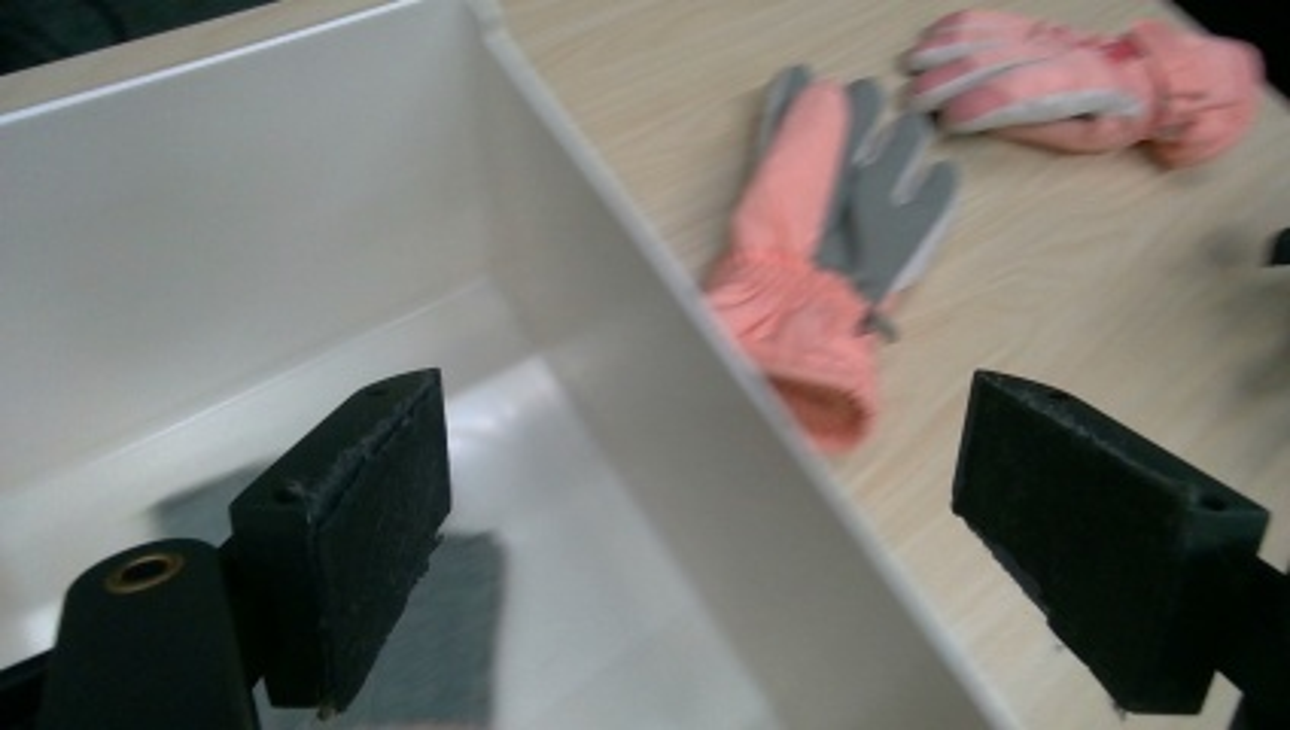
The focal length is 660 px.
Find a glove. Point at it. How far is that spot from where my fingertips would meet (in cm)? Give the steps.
Where the fingertips would meet: at (701, 409), depth ≈ 11.4 cm
Glove: at (786, 296), depth ≈ 28.3 cm
Ahead = object depth - fingertip depth = 28.3 - 11.4 = 16.9 cm
Right of the fingertips ≈ 5.1 cm
Down from the fingertips ≈ -3.7 cm
Total distance = √(ahead² + right² + down²) = √(16.9² + 5.1² + (-3.7)²) = 18.0 cm
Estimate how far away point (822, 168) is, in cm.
30.8
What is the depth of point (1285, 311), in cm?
38.7
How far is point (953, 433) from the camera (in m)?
0.318
